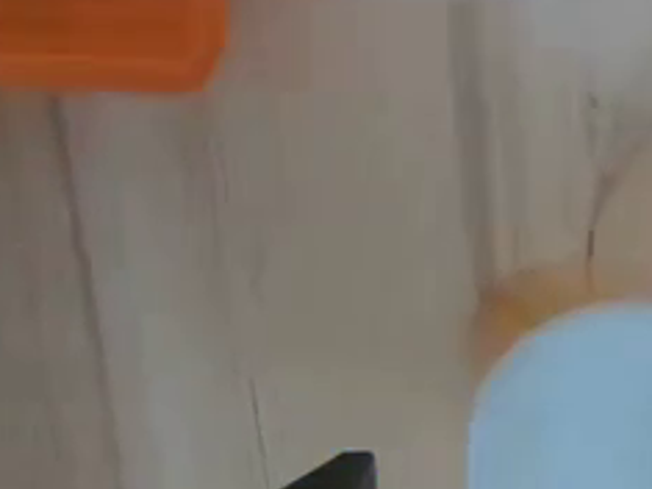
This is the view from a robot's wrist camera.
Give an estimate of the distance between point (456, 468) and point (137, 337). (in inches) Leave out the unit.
2.8
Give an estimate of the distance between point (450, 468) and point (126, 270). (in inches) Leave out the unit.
3.1
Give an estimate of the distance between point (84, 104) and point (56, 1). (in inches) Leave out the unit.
0.7
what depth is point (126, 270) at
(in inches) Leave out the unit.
7.6
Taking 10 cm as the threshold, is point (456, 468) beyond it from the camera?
yes
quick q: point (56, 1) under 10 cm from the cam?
no
